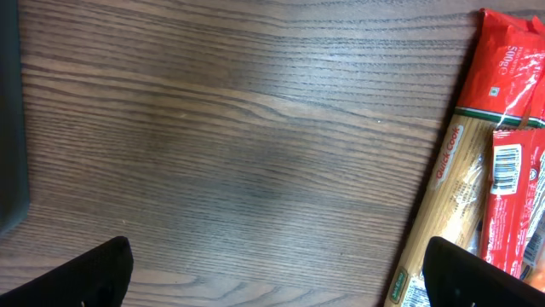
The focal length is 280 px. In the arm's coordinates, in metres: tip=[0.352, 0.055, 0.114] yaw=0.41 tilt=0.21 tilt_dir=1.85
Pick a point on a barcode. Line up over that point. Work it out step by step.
Barcode: at (506, 170)
Where the gripper would land: (267, 159)
Offset right in the picture: about 0.151 m
Offset up in the picture: about 0.004 m
Picture right, in the arm's axes = (cos(yaw), sin(yaw)) = (cos(0.41), sin(0.41)) = (0.917, 0.399)
Picture up, in the arm's axes = (-sin(yaw), cos(yaw)) = (-0.399, 0.917)
Move = offset right * picture right + offset up * picture up = 0.151 * (0.917, 0.399) + 0.004 * (-0.399, 0.917) = (0.137, 0.064) m
Target = tip + move = (0.352, 0.055) + (0.137, 0.064) = (0.489, 0.119) m
Distance to move = sqrt(0.137^2 + 0.064^2) = 0.151 m
Lined up before the move (within 0.02 m)? 0.151 >= 0.02, so no
